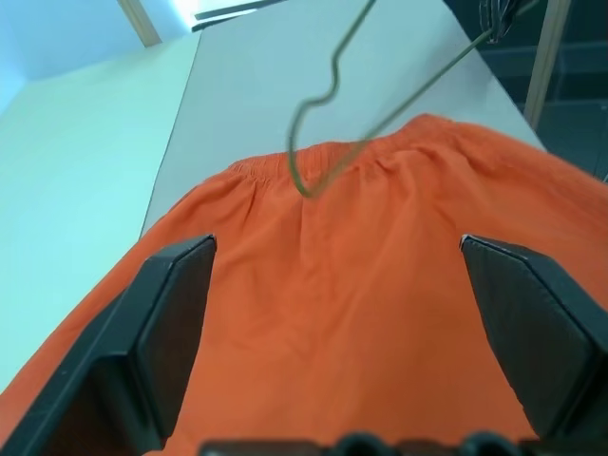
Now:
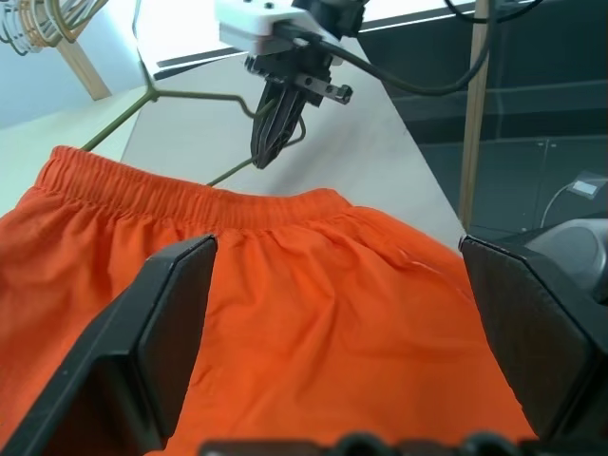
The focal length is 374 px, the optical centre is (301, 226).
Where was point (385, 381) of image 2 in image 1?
[472, 300]
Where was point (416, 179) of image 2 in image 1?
[493, 115]
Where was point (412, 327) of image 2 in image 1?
hidden
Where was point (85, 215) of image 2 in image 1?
moved
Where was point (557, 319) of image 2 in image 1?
on the gripper
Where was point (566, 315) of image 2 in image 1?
on the gripper
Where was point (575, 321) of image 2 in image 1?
on the gripper
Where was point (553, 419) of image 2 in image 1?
on the gripper
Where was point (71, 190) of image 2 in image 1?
moved
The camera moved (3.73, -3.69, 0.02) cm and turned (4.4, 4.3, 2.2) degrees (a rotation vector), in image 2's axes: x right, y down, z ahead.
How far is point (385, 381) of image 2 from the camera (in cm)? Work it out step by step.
In image 1: (472, 300)
Lens distortion: small
Corrected for the turn = (472, 300) rotated by (-4.4, -4.3, -2.2) degrees = (445, 322)
Parallax in x = 445 - 385 = 60 px
Pixels from centre = 445 - 301 = 144 px
Depth = (focal length * move right - pixels from centre * move ahead) / parallax = (374 * 3.73 - 144 * 0.02) / 60 = (1395.02 - 2.88) / 60 = 1392.14 / 60 = 23.2 cm
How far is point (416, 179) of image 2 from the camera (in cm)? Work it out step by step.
In image 1: (493, 115)
Lens distortion: small
Corrected for the turn = (493, 115) rotated by (-4.4, -4.3, -2.2) degrees = (452, 142)
Parallax in y = 142 - 179 = -37 px
Pixels from centre = 142 - 226 = -84 px
Depth = (focal length * move down - pixels from centre * move ahead) / parallax = (374 * (-3.69) - (-84) * 0.02) / (-37) = (-1380.06 - (-1.68)) / (-37) = -1378.38 / (-37) = 37.3 cm
